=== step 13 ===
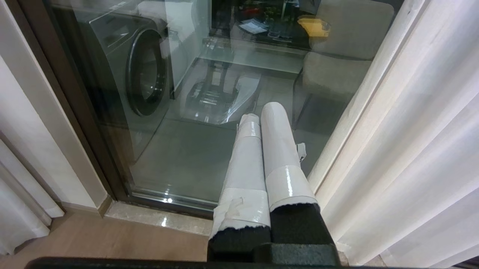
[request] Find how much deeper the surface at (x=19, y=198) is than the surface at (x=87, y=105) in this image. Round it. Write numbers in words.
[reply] Eighteen centimetres.
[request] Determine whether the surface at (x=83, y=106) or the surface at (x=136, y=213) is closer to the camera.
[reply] The surface at (x=83, y=106).
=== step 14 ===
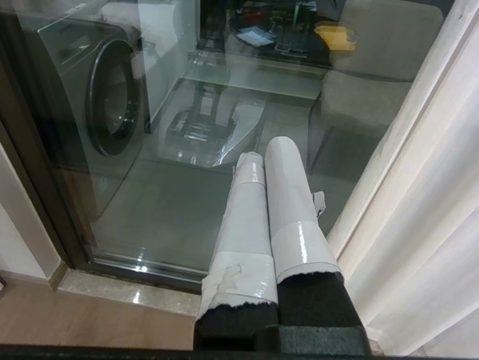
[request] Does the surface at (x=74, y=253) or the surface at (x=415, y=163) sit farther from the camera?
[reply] The surface at (x=74, y=253).
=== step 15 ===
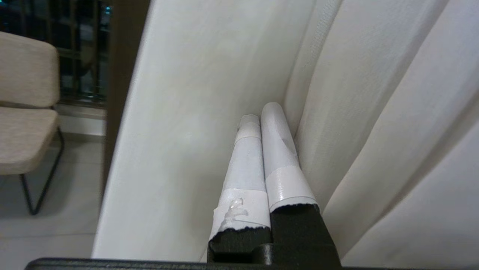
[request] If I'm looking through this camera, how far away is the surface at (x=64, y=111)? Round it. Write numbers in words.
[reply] One hundred eighty-three centimetres.
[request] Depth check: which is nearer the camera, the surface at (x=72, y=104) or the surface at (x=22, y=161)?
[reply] The surface at (x=22, y=161).
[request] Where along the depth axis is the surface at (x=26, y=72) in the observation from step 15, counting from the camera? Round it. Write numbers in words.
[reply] One hundred forty-four centimetres.
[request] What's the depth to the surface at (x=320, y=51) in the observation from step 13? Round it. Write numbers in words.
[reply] Fifty-six centimetres.
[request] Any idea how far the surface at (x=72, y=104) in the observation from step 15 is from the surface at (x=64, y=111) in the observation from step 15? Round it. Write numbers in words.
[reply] Eight centimetres.
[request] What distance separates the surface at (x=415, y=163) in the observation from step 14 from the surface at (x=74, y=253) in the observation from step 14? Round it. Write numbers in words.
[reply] One hundred sixteen centimetres.
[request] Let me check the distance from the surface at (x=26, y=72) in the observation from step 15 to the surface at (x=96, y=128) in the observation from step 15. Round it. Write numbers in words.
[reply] Sixty-three centimetres.
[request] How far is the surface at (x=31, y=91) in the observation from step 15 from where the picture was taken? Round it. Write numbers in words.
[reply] One hundred forty-nine centimetres.
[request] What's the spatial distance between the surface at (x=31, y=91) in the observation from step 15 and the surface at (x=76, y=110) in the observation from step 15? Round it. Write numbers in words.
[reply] Thirty-eight centimetres.
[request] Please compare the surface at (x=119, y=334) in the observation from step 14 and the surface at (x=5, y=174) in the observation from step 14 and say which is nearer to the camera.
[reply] The surface at (x=5, y=174) in the observation from step 14.
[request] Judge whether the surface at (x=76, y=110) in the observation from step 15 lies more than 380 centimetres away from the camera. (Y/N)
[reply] N.
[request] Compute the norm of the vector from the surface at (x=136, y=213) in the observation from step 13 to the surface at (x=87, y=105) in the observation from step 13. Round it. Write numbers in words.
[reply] Sixty-seven centimetres.
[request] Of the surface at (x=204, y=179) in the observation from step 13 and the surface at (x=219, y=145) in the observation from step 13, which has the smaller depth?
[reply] The surface at (x=219, y=145) in the observation from step 13.
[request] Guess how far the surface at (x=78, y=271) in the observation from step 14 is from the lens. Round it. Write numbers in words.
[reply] One hundred twenty-eight centimetres.
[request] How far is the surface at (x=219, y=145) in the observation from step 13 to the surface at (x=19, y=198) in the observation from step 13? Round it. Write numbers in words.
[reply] Eighty-six centimetres.
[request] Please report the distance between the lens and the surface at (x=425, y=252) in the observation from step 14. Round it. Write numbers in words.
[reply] Sixty-three centimetres.
